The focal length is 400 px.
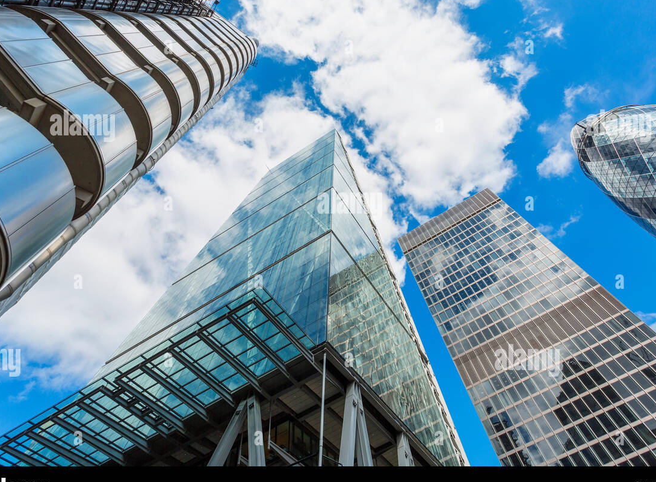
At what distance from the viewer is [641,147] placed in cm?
7211

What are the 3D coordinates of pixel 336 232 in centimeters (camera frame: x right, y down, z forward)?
(53, -53, 2464)

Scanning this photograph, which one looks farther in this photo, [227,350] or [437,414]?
[437,414]

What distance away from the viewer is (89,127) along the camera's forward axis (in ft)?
26.7

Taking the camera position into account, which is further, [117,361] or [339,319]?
[117,361]

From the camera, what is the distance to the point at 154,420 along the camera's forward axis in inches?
552

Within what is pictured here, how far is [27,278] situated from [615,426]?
2528 inches

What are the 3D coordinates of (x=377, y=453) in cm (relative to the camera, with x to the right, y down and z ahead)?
(212, 894, 1691)

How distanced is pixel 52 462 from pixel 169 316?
1437cm

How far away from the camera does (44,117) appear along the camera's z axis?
300 inches

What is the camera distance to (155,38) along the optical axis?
14402mm

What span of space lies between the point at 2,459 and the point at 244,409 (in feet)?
23.6

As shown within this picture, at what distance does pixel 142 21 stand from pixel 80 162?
32.6 feet

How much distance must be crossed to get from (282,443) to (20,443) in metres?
8.22

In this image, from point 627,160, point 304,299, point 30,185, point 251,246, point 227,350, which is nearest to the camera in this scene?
point 30,185

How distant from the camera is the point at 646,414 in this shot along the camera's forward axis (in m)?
49.0

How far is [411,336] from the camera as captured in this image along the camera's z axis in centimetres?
2930

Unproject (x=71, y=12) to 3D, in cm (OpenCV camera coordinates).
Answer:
(-733, -655, 1173)

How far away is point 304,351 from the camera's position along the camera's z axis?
14559mm

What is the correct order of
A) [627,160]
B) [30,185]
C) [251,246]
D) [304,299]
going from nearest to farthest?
1. [30,185]
2. [304,299]
3. [251,246]
4. [627,160]

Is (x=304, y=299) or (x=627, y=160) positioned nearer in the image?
(x=304, y=299)

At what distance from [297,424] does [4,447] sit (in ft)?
29.8

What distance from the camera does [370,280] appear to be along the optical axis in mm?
26541
